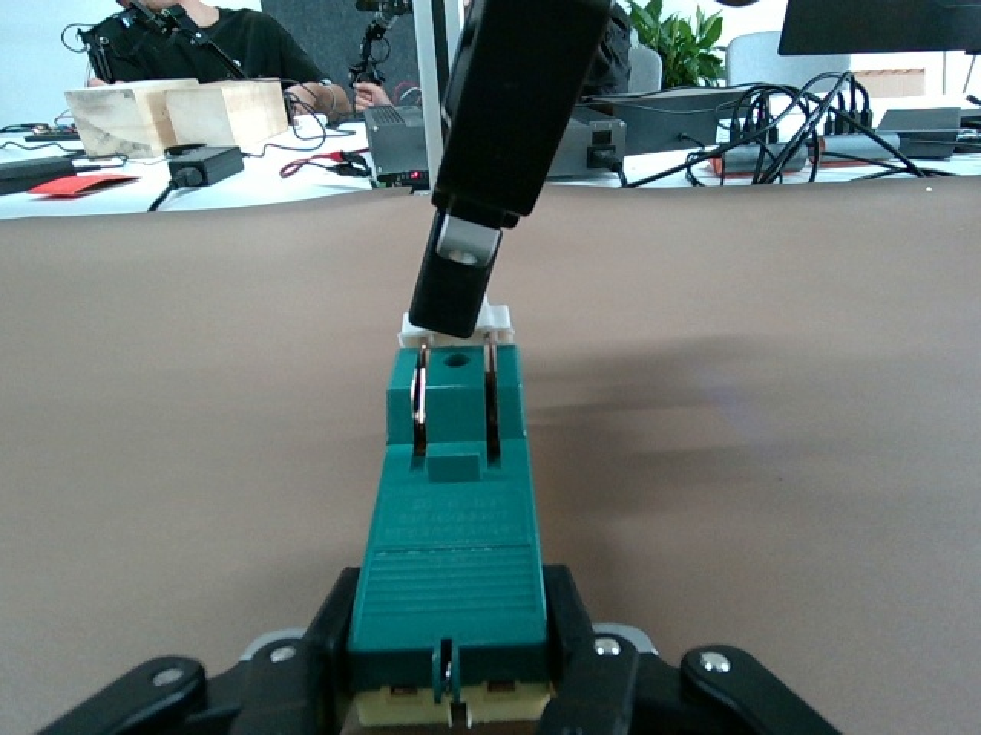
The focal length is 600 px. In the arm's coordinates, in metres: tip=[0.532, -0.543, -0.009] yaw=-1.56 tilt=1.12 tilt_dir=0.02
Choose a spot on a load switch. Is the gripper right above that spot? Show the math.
Load switch: at (456, 504)
Going straight down, the gripper lands at: (458, 598)
Error right in the image ≈ 0.002 m
Error up in the image ≈ 0.004 m
Image right, in the arm's axes = (cos(yaw), sin(yaw)) = (cos(-1.56), sin(-1.56)) = (0.011, -1.000)
Image up, in the arm's axes = (-sin(yaw), cos(yaw)) = (1.000, 0.011)
Move = error right * image right + error up * image up = 0.002 * (0.011, -1.000) + 0.004 * (1.000, 0.011) = (0.004, -0.002) m
New position = tip + move = (0.532, -0.543) + (0.004, -0.002) = (0.536, -0.545) m
Length of the move = sqrt(0.004^2 + (-0.002)^2) = 0.004 m
Lined up (within 0.02 m)? 0.004 < 0.02, so yes
